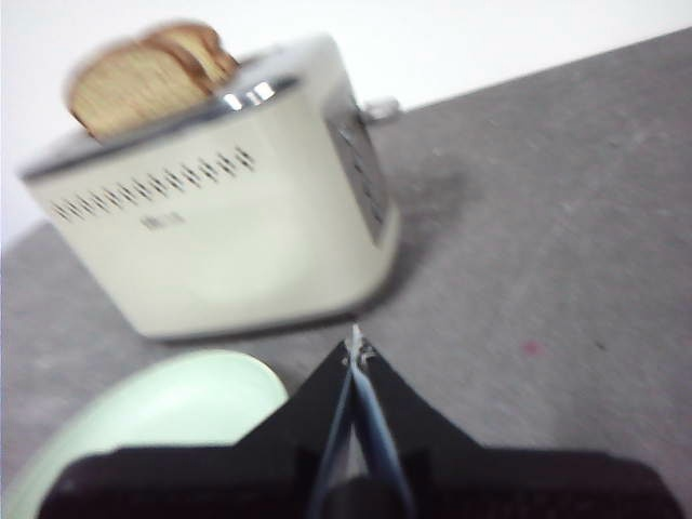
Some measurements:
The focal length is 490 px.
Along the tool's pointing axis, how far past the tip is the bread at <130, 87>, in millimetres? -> roughly 229 mm
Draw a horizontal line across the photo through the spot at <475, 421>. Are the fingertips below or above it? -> above
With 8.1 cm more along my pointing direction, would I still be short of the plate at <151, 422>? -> yes
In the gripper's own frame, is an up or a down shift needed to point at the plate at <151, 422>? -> down
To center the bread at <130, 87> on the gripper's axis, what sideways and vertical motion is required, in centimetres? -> 14.8 cm left, then 6.1 cm up
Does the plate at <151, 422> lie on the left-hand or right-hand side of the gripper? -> left
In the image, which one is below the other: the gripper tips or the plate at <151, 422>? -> the plate at <151, 422>
